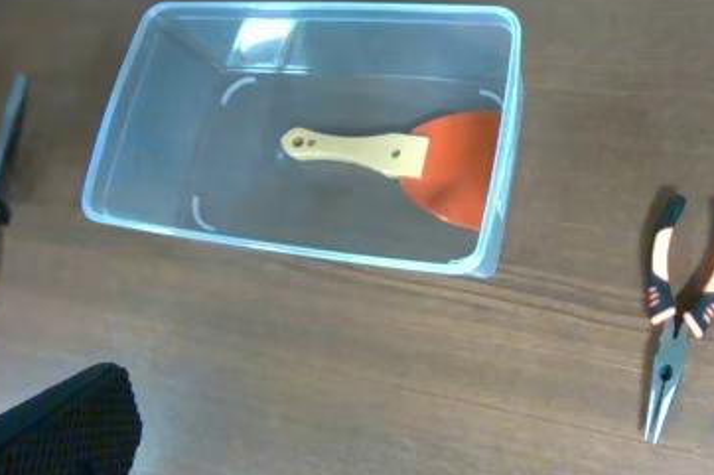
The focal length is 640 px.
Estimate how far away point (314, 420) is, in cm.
48.2
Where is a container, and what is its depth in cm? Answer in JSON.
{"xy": [243, 69], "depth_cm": 60.3}
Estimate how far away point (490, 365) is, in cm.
46.2
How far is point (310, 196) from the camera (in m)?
0.54
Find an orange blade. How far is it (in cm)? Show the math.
Location: (450, 188)
Endpoints: (438, 217), (457, 114)
Size in pixels = sqrt((457 - 438)^2 + (217 - 114)^2) = 105 px
Actual size ≈ 8.5 cm
Depth = focal length * actual size / size in pixels = 640 * 8.5 / 105 = 51.8 cm
